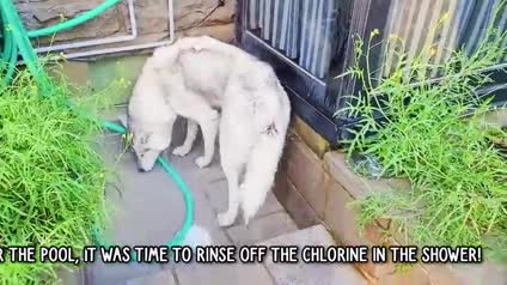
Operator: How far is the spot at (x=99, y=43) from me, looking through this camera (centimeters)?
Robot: about 260 cm
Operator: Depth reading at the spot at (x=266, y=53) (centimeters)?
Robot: about 260 cm
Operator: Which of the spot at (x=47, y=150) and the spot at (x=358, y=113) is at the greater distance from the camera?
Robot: the spot at (x=358, y=113)
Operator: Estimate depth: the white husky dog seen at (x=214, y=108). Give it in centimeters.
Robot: about 246 cm
